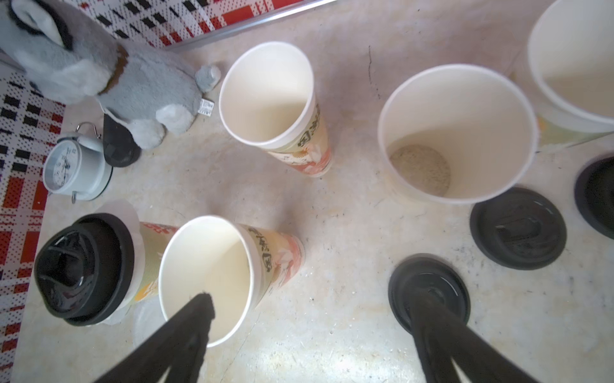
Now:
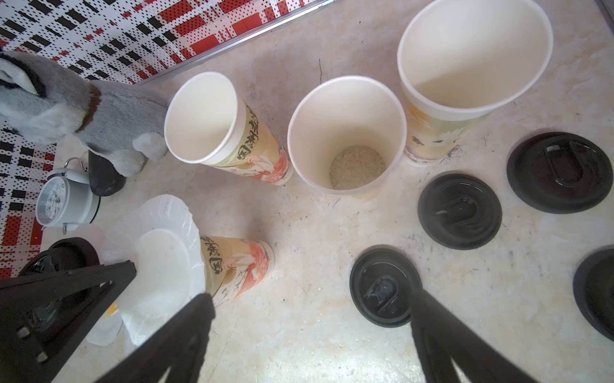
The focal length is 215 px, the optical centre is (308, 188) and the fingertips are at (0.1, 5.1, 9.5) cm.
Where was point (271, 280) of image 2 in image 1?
[300, 276]
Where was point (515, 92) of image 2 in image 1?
out of view
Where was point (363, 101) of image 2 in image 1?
[466, 95]
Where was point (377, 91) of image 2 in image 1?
[493, 86]
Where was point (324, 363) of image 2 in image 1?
[353, 370]
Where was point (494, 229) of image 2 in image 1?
[556, 251]
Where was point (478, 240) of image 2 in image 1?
[537, 261]
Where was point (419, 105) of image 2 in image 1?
[543, 107]
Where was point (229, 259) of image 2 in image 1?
[276, 256]
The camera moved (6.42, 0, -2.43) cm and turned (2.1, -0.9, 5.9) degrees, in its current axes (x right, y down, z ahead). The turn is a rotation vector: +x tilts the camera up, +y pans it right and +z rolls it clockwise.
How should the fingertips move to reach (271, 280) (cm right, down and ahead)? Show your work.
Match in image 1: (300, 276)
Lens distortion: small
Corrected for the turn = (300, 276) rotated by (-2.1, 0.9, -5.9) degrees = (313, 286)
Disparity in x = 313 − 271 = 42 px
Pixels from centre = 313 − 308 = 5 px
Depth = (focal length × move right − pixels from centre × move ahead) / disparity = (215 × 6.42 − 5 × (-2.43)) / 42 = (1380.3 − (-12.15)) / 42 = 1392.45 / 42 = 33.2 cm
Right of the camera ≈ -5.8 cm
Down from the camera ≈ 13.2 cm
Offset = (right, down, depth) − fingertips = (-5.8, 13.2, 33.2) − (0.1, 5.1, 9.5) = (-5.9, 8.1, 23.7) cm
Is that point where the fingertips would close? no
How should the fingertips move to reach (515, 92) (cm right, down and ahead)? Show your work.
Match in image 1: out of view, so can't triangulate
Depth ≈ 13.0 cm
Right of the camera ≈ 12.6 cm
Down from the camera ≈ -5.4 cm
Offset = (right, down, depth) − fingertips = (12.6, -5.4, 13.0) − (0.1, 5.1, 9.5) = (12.5, -10.5, 3.5) cm
Is that point where the fingertips would close? no
